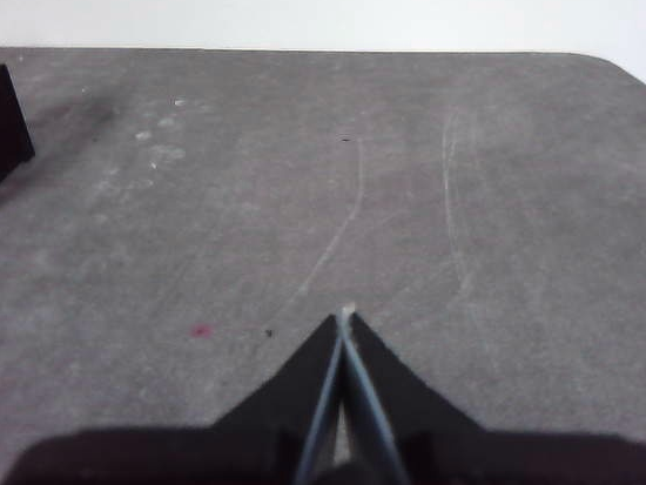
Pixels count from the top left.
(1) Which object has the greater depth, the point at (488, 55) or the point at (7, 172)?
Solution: The point at (488, 55)
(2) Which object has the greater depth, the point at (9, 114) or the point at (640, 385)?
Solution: The point at (9, 114)
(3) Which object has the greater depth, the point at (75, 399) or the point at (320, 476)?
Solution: The point at (75, 399)
